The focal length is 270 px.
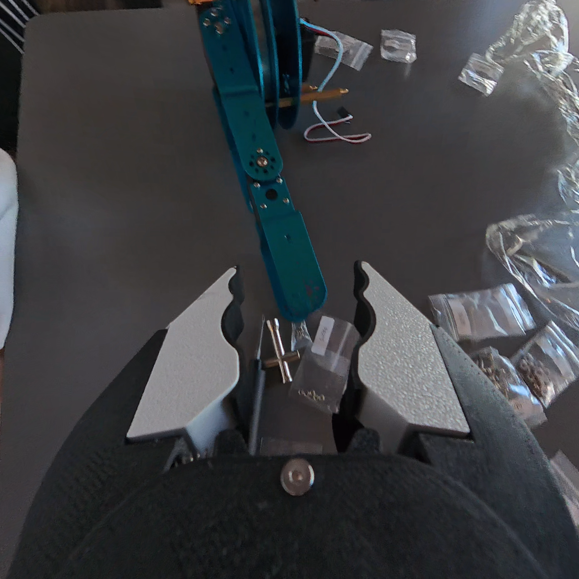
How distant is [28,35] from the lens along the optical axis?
0.291 metres

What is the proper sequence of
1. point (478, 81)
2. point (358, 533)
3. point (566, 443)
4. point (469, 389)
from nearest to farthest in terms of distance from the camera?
point (358, 533) → point (469, 389) → point (566, 443) → point (478, 81)

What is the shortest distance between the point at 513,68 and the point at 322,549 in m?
0.499

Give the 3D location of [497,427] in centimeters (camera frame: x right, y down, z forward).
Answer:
(4.8, 3.1, 6.0)

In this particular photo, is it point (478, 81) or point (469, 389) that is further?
point (478, 81)

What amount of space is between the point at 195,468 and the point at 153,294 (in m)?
0.183

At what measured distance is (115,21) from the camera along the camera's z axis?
306 millimetres

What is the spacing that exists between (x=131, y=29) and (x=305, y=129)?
0.230 meters

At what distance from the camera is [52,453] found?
0.576 ft

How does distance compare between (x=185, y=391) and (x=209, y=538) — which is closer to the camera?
(x=209, y=538)

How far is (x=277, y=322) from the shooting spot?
0.201 metres

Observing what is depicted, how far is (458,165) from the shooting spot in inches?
10.49

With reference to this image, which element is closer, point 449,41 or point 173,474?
point 173,474

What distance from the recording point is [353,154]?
0.870 ft

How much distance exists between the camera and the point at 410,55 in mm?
313

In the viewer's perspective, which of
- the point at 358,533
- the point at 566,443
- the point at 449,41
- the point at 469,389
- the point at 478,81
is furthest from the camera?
the point at 449,41

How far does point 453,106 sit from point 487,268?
0.649ft

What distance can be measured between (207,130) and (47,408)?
0.257 metres

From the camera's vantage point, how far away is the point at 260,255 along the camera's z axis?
0.226 m

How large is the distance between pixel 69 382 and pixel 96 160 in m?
0.188

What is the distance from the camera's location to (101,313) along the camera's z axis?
0.205 metres

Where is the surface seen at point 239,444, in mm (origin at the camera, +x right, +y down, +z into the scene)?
(-11, 33, 59)

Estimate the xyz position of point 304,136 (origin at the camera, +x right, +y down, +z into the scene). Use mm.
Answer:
(16, -153, 269)
